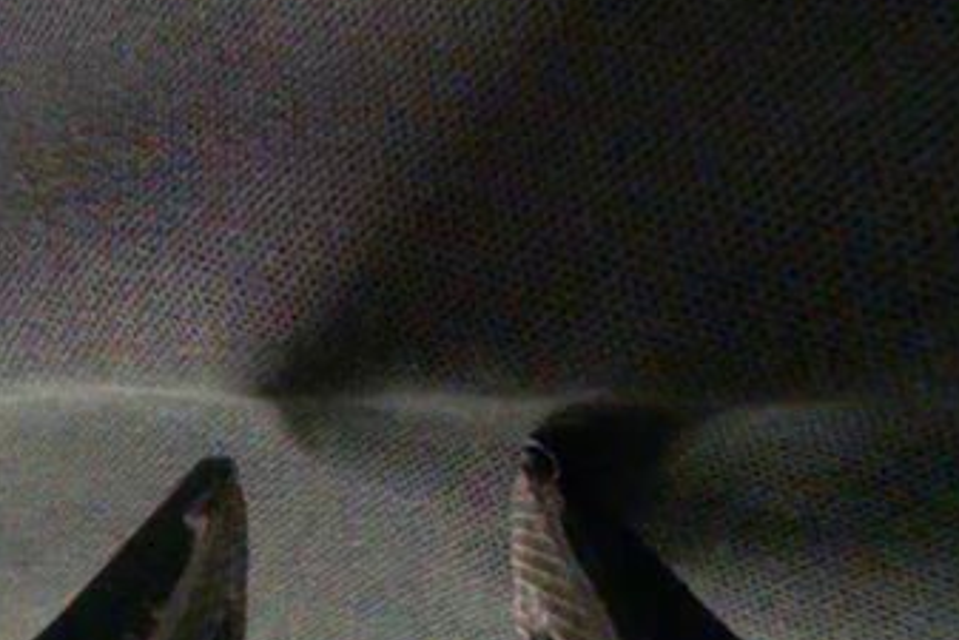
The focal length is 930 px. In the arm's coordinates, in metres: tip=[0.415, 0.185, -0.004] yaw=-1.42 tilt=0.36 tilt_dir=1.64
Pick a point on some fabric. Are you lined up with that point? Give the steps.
Fabric: at (291, 78)
Going straight down, the gripper lands at: (402, 474)
Gap right in the picture ≈ -0.011 m
Gap up in the picture ≈ 0.044 m
Picture right, in the arm's axes = (cos(yaw), sin(yaw)) = (cos(-1.42), sin(-1.42)) = (0.150, -0.989)
Picture up, in the arm's axes = (-sin(yaw), cos(yaw)) = (0.989, 0.150)
Move = gap right · picture right + gap up · picture up = -0.011 · (0.150, -0.989) + 0.044 · (0.989, 0.150) = (0.042, 0.017) m
Target = tip + move = (0.415, 0.185) + (0.042, 0.017) = (0.457, 0.202) m
Distance to move = √(0.042² + 0.017²) = 0.045 m
Lined up (within 0.02 m)? 0.045 ≥ 0.02, so no
